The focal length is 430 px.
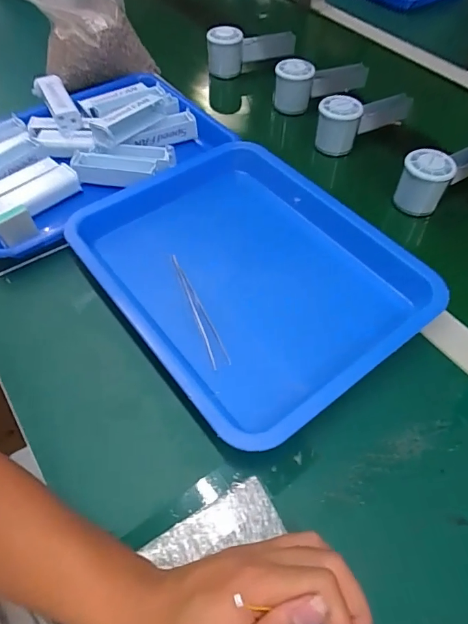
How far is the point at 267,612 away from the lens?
0.717 feet

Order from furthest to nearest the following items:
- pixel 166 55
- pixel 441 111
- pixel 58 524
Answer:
1. pixel 166 55
2. pixel 441 111
3. pixel 58 524

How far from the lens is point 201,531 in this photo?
0.315 metres

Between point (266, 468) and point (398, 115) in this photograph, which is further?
point (398, 115)

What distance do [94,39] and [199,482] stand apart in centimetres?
64.1

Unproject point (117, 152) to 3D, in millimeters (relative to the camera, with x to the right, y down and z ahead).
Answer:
(-143, -195, 533)

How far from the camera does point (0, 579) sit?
0.877 ft

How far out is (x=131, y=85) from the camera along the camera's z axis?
64.3 centimetres

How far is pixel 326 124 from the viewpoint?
577 mm

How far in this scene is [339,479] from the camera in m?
0.333

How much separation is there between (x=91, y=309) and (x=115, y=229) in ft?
0.355

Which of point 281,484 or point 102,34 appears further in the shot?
point 102,34

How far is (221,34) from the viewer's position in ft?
2.267

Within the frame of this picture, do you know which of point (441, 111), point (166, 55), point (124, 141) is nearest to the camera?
point (124, 141)

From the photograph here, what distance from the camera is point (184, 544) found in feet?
1.017

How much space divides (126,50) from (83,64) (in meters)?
0.068

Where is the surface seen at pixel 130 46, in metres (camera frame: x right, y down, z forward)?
(-0.159, -0.408, 0.669)

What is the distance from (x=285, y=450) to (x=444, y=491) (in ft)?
0.417

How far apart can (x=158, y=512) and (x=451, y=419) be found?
0.252m

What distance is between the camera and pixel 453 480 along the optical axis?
1.101 ft

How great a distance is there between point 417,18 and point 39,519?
4.151 feet

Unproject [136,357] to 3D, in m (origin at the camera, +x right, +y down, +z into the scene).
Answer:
(-0.091, 0.043, 0.404)
